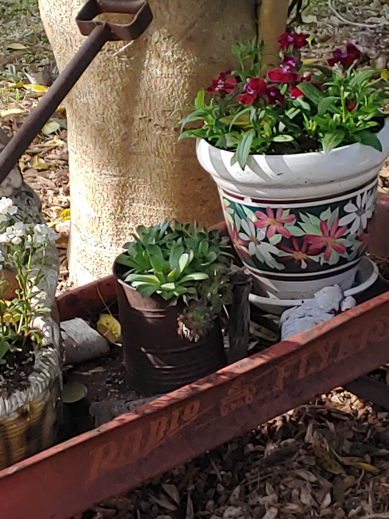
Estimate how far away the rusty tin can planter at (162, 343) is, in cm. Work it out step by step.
Endpoints: (117, 260), (225, 365)
Actual span ≈ 35.3 cm
Span in the image = √((225 - 117)² + (365 - 260)²) = 151 px
Focal length ≈ 940 px
Depth = focal length × actual span / span in the image = 940 × 35.3 / 151 = 219.7 cm
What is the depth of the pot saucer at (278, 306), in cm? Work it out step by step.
Endpoints: (252, 304), (377, 266)
Actual span ≈ 34.1 cm
Span in the image = √((377 - 252)² + (304 - 266)²) = 131 px
Depth = focal length × actual span / span in the image = 940 × 34.1 / 131 = 244.7 cm
